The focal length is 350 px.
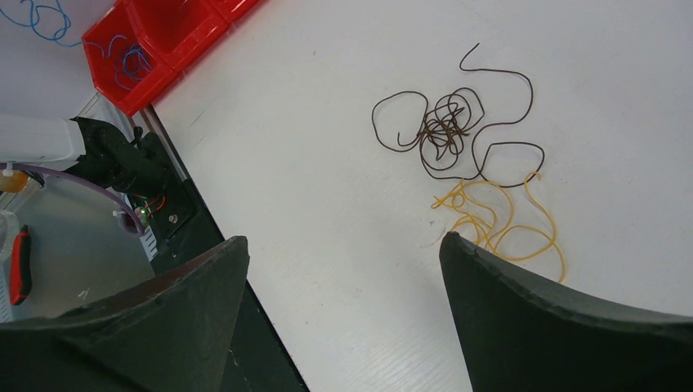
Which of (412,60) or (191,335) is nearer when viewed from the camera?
(191,335)

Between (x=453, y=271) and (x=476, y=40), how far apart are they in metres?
0.38

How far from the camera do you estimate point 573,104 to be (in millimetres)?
363

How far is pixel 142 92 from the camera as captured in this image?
60.8cm

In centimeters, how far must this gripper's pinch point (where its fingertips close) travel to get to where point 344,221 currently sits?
28.6

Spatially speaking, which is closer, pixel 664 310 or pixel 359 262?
pixel 664 310

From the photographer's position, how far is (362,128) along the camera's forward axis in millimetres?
456

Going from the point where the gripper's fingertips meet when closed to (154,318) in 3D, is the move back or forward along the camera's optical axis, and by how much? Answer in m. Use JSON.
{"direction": "back", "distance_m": 0.073}

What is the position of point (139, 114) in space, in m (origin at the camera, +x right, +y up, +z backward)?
(-0.375, 0.148, -0.647)

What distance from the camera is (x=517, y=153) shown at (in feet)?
1.22

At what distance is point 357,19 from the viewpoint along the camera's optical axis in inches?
19.62

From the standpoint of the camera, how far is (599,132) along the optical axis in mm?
347

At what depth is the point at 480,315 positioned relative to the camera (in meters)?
0.10

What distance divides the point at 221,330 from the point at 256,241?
37.4cm

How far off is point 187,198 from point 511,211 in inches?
18.03

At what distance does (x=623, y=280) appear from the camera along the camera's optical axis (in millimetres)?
310

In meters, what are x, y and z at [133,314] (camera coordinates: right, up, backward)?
(-0.042, -0.024, -0.070)

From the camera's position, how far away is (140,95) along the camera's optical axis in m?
0.61

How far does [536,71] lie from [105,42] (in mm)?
734

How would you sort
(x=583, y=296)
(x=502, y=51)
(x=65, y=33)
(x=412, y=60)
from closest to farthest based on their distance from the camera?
(x=583, y=296)
(x=502, y=51)
(x=412, y=60)
(x=65, y=33)

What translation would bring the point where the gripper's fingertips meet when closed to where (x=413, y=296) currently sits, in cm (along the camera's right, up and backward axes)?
(8.0, -9.3, -23.1)

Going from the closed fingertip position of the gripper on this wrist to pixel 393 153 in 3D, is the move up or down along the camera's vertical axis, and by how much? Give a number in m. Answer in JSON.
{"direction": "up", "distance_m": 0.069}

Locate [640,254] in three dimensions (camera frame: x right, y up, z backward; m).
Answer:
(0.271, -0.055, -0.311)

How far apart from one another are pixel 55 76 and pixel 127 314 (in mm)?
839

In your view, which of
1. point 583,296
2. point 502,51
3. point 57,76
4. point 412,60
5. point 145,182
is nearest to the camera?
point 583,296

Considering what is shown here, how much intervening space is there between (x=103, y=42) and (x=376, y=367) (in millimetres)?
737

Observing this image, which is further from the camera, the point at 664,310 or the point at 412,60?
the point at 412,60
